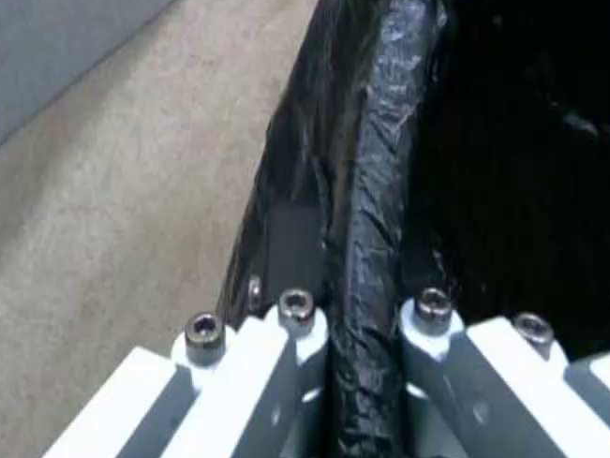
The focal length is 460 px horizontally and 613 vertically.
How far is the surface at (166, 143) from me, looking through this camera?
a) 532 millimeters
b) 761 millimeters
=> a
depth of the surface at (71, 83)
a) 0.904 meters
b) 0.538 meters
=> b
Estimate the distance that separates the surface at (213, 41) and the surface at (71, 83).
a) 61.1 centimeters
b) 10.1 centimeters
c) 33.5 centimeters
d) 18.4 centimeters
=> d
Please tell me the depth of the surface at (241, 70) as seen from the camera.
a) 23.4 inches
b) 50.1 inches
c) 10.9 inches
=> a
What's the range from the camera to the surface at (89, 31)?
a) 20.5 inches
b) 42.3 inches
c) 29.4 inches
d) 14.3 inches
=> a
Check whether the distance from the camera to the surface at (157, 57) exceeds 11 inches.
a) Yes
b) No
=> a
